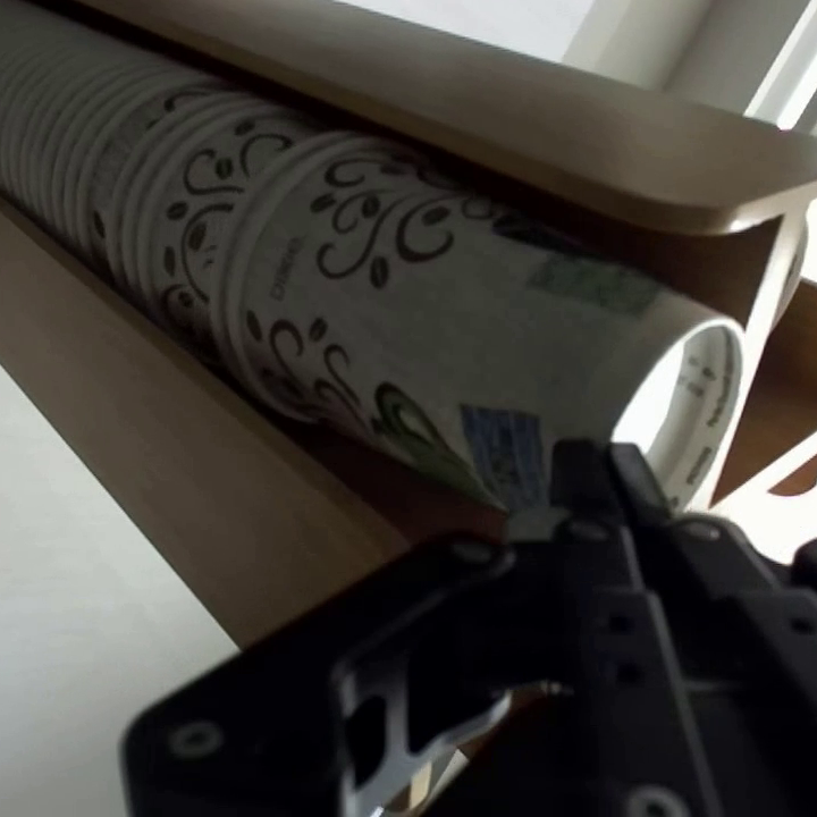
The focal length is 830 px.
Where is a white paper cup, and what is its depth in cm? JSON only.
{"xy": [439, 330], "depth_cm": 19.3}
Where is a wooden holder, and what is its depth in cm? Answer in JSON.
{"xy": [272, 508], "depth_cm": 21.6}
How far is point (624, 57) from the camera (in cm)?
88.6
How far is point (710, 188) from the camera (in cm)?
17.9
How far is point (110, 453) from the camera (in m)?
0.299
